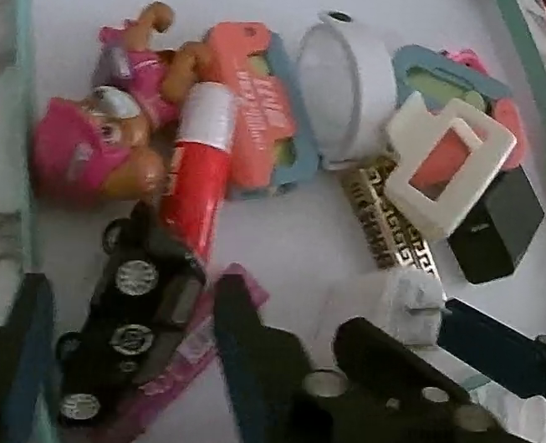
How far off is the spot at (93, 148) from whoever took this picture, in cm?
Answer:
14.4
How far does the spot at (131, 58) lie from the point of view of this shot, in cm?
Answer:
16.7
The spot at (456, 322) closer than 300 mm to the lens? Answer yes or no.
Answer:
yes
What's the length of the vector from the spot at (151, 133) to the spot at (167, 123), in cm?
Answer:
0.7
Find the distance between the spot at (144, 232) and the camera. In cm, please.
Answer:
12.9
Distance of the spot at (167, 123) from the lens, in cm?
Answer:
17.3
